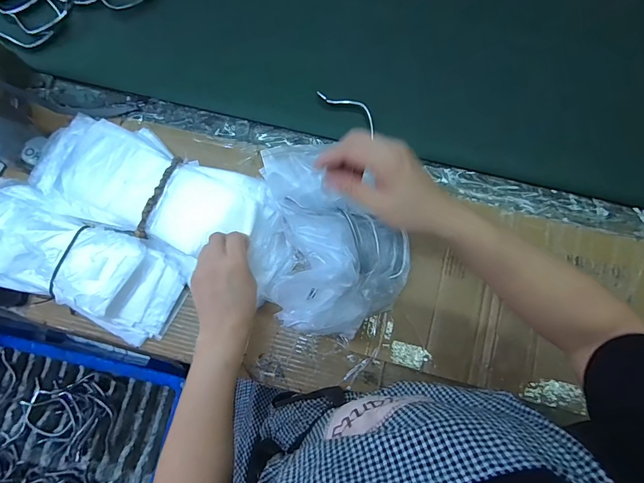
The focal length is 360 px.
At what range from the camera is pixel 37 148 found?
1.677 ft

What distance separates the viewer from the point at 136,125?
539mm

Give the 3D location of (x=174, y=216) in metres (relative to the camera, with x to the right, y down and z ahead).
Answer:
(-0.193, -0.033, 0.471)

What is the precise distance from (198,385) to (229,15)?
591 mm

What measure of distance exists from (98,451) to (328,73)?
31.74 inches

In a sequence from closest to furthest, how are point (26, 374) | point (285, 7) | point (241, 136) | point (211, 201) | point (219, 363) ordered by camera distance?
point (219, 363) < point (211, 201) < point (241, 136) < point (285, 7) < point (26, 374)

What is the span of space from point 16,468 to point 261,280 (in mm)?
608

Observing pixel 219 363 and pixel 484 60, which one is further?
pixel 484 60

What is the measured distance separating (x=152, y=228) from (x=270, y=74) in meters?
0.366

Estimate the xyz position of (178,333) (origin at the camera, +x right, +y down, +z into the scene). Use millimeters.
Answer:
(-198, 127, 498)

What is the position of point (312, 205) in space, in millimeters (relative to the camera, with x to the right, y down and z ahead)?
(-11, -44, 436)

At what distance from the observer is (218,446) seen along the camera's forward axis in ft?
1.192

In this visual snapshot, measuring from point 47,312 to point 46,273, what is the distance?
0.234 feet

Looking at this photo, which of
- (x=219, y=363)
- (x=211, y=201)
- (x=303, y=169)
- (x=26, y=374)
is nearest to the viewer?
(x=219, y=363)

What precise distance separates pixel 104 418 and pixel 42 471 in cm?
13.1

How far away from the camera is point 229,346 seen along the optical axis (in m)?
0.390

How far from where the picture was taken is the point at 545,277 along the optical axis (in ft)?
1.157

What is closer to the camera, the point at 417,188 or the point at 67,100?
the point at 417,188

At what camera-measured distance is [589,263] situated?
483 millimetres

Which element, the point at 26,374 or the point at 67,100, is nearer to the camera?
the point at 67,100

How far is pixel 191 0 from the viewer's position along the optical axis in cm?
60.3

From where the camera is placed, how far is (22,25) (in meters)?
0.565

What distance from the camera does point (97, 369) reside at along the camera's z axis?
66.9cm
